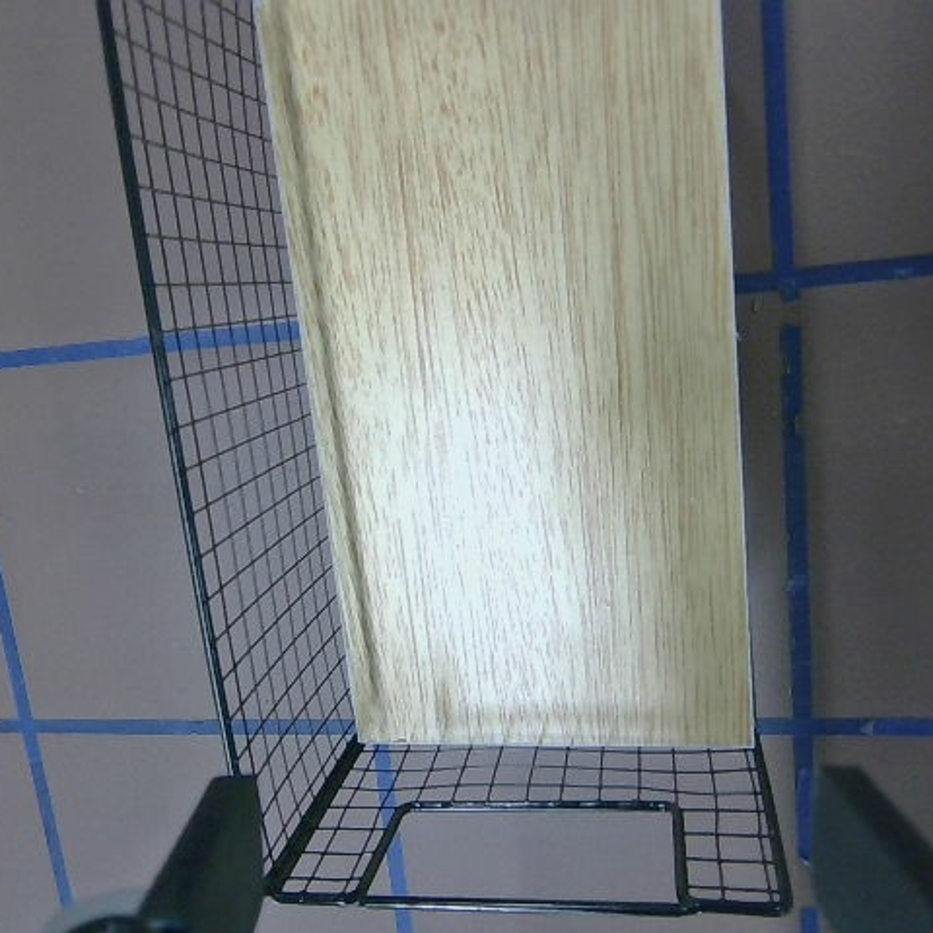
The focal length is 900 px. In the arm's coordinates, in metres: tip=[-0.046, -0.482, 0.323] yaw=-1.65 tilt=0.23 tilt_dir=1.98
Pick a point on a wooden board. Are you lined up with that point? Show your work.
Wooden board: pixel (512, 389)
Spot straight below the gripper: (593, 512)
Offset right in the picture ~ -0.030 m
Offset up in the picture ~ 0.049 m
Picture right, in the arm's axes = (cos(yaw), sin(yaw)) = (cos(-1.65), sin(-1.65)) = (-0.079, -0.997)
Picture up, in the arm's axes = (-sin(yaw), cos(yaw)) = (0.997, -0.079)
Move = offset right * picture right + offset up * picture up = -0.030 * (-0.079, -0.997) + 0.049 * (0.997, -0.079) = (0.051, 0.026) m
New position = tip + move = (-0.046, -0.482) + (0.051, 0.026) = (0.005, -0.456) m
Distance to move = sqrt(0.051**2 + 0.026**2) = 0.057 m
Lined up (within 0.02 m)? 0.057 >= 0.02, so no
